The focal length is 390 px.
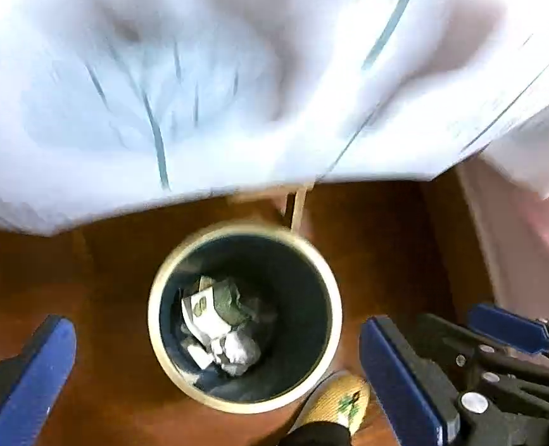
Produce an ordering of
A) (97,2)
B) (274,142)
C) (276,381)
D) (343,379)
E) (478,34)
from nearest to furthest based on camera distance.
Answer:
1. (97,2)
2. (478,34)
3. (274,142)
4. (276,381)
5. (343,379)

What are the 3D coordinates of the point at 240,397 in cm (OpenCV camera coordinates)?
(-3.6, 21.4, 44.6)

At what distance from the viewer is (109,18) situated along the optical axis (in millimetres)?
97

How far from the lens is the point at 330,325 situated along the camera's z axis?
489mm

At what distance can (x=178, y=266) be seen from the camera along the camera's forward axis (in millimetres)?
481

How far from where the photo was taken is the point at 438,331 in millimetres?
170

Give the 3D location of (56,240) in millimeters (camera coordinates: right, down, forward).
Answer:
(-403, 35, 647)

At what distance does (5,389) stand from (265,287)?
0.593m

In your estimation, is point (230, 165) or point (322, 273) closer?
point (230, 165)

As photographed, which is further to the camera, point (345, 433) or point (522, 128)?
point (345, 433)

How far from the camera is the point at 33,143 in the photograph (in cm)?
14.1

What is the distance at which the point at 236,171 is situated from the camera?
0.231 m

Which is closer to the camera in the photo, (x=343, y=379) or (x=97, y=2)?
(x=97, y=2)

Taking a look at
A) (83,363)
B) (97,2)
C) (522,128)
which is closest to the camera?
(97,2)

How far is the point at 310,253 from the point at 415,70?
358 millimetres

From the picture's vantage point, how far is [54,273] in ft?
2.065

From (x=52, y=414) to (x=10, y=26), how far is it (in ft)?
2.306

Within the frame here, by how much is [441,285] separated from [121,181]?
780mm

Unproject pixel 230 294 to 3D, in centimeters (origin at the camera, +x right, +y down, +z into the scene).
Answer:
(-7.1, 11.8, 63.9)

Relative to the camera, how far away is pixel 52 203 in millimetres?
201

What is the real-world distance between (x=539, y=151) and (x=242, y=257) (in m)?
0.440

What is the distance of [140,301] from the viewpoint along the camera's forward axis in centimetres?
66.0
